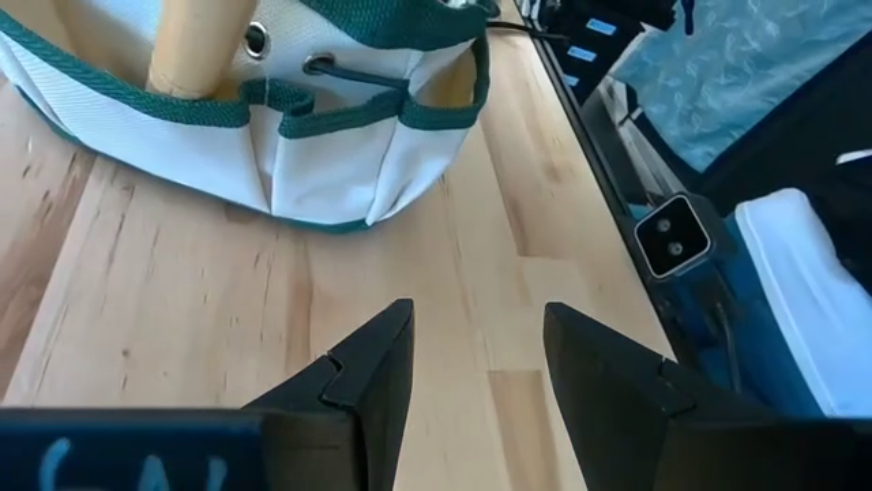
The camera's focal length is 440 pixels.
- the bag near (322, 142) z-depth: 17.4 centimetres.
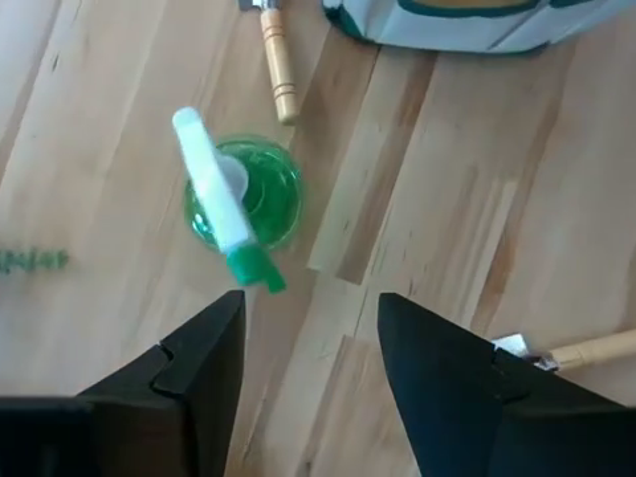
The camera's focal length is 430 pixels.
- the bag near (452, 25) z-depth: 26.2 centimetres.
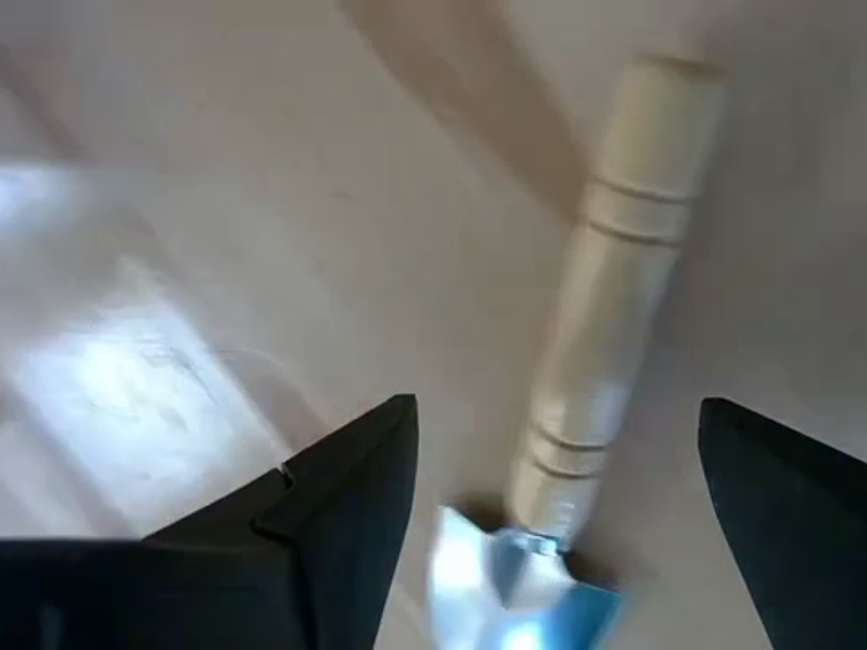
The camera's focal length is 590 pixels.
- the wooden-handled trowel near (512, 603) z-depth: 14.6 centimetres.
